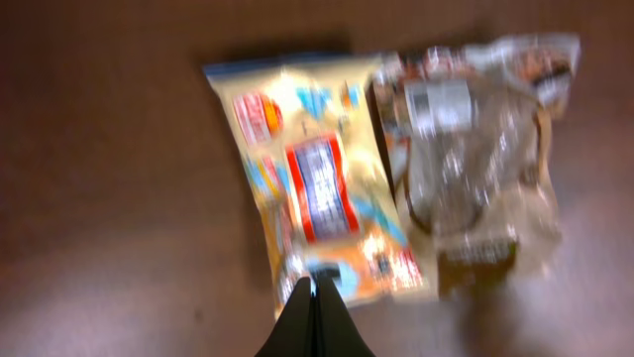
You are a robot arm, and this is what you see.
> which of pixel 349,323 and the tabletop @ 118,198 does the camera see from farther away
the tabletop @ 118,198
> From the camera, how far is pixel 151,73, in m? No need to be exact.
0.26 m
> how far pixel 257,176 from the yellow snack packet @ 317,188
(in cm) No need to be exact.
5 cm
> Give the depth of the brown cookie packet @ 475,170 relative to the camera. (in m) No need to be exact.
0.27 m
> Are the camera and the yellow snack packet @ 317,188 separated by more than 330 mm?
no
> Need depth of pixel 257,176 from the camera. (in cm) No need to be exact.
26 cm
